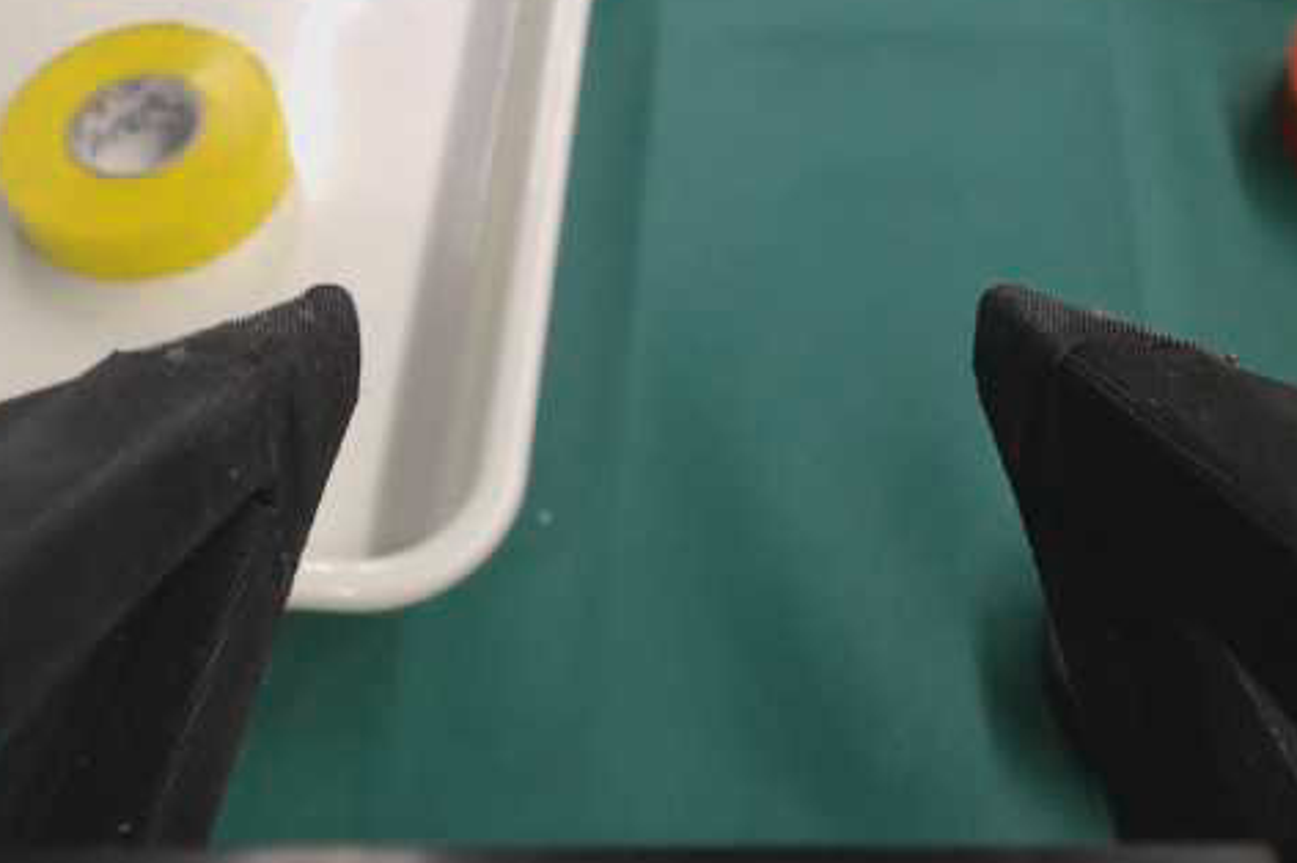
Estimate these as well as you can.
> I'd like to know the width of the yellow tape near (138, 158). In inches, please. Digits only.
3
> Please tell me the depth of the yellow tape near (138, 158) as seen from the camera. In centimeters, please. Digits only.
47
